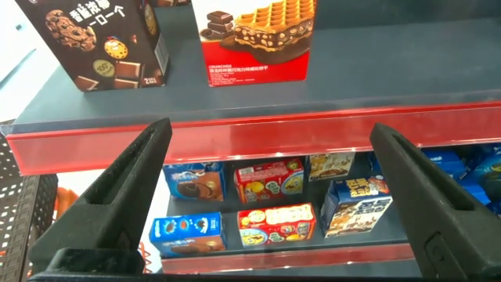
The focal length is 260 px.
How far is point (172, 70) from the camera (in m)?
0.272
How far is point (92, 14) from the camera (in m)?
0.195
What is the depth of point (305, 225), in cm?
48.4
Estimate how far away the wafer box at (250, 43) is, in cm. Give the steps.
True size ≈ 9.7 cm
Edge pixels: (202, 43), (310, 43)
Size in the image = 310 - 202 = 108 px
Depth = focal length · true size / size in the image = 260 · 9.7 / 108 = 23.4 cm
